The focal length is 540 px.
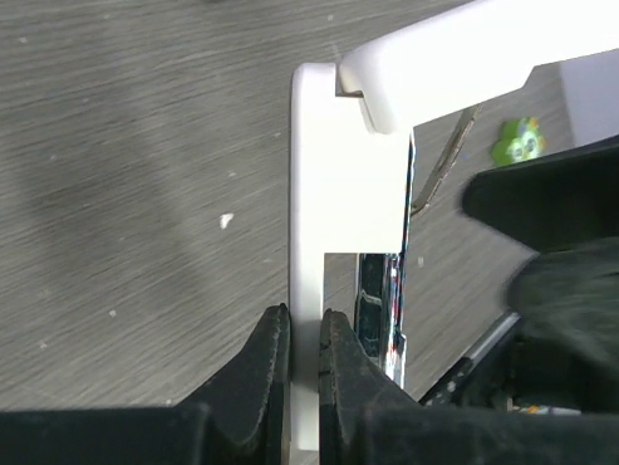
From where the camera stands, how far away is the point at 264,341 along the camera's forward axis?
113mm

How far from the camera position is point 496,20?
0.372 feet

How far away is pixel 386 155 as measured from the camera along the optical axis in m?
0.124

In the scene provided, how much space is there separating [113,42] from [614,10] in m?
0.234

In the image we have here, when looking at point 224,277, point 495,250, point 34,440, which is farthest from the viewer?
point 495,250

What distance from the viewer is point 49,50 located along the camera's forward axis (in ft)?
0.829

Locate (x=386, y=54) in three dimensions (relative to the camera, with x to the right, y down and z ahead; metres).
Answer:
(0.016, -0.037, 0.116)

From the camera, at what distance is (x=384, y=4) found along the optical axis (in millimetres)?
426

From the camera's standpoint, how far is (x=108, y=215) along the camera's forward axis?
266 millimetres

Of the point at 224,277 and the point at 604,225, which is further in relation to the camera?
the point at 224,277

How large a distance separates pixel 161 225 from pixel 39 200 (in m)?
0.061

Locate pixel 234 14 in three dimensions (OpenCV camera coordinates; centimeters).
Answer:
(-4.5, -12.9, 32.6)

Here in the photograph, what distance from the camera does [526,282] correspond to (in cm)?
11.4

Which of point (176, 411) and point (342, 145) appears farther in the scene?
point (342, 145)

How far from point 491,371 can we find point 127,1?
1.328 feet

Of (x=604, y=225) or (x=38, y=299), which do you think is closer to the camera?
(x=604, y=225)

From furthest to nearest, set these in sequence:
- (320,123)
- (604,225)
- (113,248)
(113,248), (604,225), (320,123)

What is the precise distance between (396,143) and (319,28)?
0.913 feet

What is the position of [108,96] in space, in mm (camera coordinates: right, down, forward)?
(-99, -67, 271)

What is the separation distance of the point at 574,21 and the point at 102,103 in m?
0.221

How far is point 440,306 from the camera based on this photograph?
0.450 meters

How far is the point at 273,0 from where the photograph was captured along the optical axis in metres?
0.349

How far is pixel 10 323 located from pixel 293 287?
6.40 inches
